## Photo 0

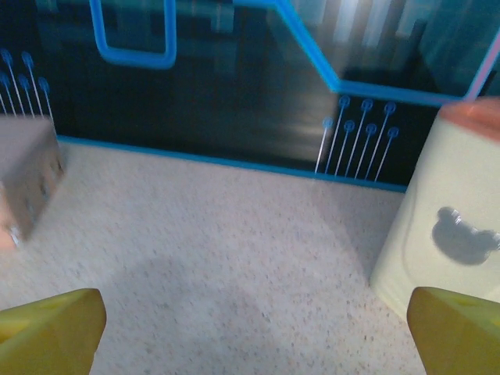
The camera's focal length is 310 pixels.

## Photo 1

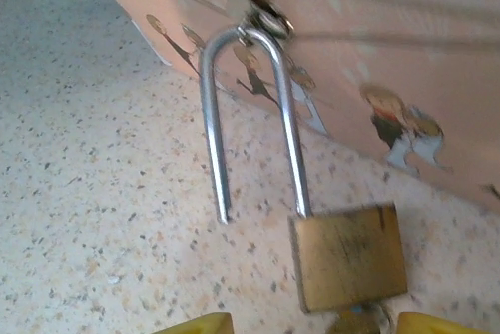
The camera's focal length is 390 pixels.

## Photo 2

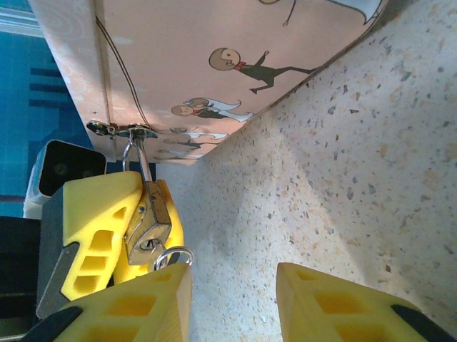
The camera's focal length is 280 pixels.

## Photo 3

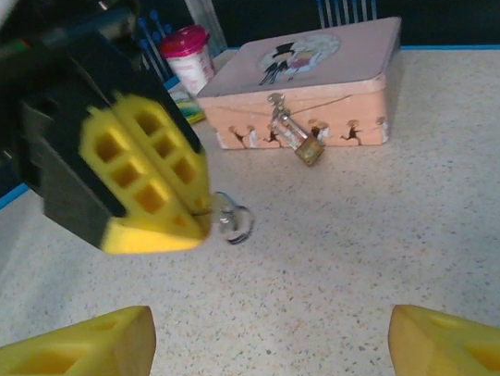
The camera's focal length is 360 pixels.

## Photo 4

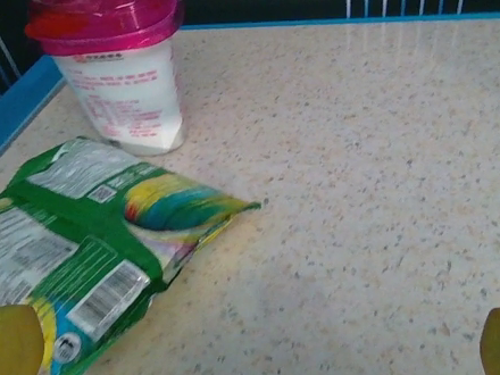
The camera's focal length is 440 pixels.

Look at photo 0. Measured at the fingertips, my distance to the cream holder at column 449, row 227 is 218 millimeters.
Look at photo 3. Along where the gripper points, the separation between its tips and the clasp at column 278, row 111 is 368 millimeters.
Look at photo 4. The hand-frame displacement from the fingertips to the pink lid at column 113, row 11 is 83 millimeters to the left, 39 millimeters up and 191 millimeters forward.
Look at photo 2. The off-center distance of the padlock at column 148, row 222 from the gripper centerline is 35 millimeters to the left.
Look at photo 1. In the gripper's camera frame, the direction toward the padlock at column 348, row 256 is up.
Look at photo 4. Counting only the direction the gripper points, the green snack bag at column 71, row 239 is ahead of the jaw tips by 115 millimeters.
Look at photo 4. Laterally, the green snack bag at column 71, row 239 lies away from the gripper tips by 96 millimeters to the left.
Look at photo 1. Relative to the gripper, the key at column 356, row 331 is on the right.
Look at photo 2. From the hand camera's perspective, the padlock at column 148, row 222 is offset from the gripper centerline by 3 millimeters up.
